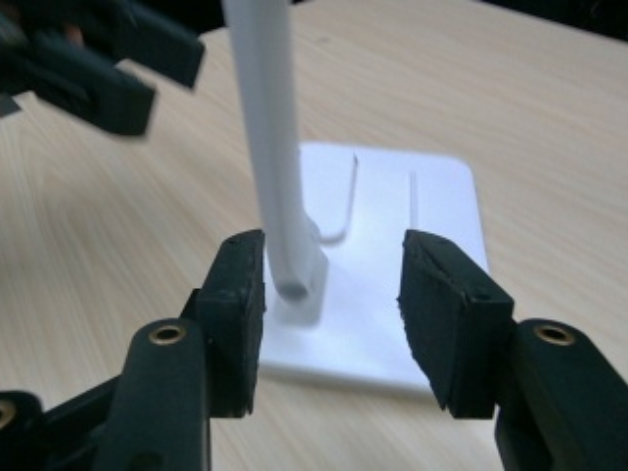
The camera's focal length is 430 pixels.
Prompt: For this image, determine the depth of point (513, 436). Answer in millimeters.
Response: I'd say 69 millimeters.

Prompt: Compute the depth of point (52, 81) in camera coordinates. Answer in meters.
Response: Maybe 0.138 meters.

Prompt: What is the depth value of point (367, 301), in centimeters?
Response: Maybe 22.2 centimeters.

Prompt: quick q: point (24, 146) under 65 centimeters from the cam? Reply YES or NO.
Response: YES.

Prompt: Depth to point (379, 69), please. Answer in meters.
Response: I'd say 0.417 meters.

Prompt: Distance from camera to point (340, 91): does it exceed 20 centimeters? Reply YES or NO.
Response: YES.

